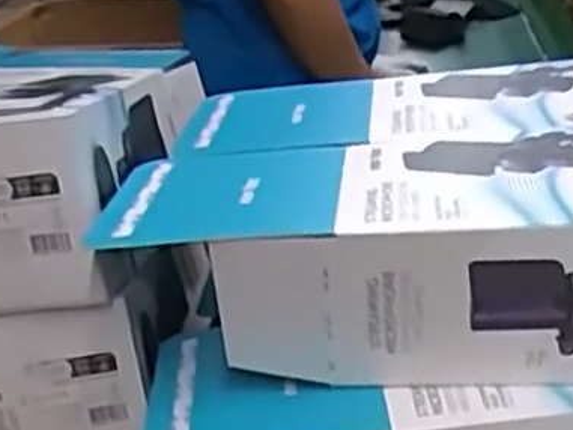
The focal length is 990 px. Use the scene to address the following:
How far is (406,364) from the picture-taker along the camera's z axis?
582 millimetres

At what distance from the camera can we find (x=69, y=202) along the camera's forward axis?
0.602m

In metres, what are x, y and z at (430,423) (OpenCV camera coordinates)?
(0.082, 0.118, 0.562)

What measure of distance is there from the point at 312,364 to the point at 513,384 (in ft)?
0.392

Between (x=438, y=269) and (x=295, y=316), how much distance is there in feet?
0.283

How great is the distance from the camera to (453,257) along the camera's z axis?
537 millimetres

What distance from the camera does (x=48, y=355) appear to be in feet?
2.091

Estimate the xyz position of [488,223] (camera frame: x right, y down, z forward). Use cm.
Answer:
(11.0, 0.5, 53.2)

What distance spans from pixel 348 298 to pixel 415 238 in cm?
5.4

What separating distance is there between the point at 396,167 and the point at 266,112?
17.5cm

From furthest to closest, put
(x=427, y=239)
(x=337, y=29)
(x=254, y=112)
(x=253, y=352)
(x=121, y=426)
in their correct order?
(x=337, y=29) > (x=254, y=112) > (x=121, y=426) > (x=253, y=352) > (x=427, y=239)

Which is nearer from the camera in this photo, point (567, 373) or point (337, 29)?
point (567, 373)

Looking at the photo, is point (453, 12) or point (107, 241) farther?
point (453, 12)

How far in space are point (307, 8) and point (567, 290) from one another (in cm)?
62.7

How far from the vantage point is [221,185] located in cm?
63.1

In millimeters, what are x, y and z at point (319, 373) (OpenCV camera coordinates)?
(21, 93, 591)

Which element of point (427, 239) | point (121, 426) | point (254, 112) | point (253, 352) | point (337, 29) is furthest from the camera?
point (337, 29)

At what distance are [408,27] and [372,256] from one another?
1300 millimetres

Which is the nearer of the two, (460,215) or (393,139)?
(460,215)

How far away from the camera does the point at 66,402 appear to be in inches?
25.52

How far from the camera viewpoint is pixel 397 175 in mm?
612

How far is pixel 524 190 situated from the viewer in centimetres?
56.3

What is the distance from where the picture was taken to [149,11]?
2037mm
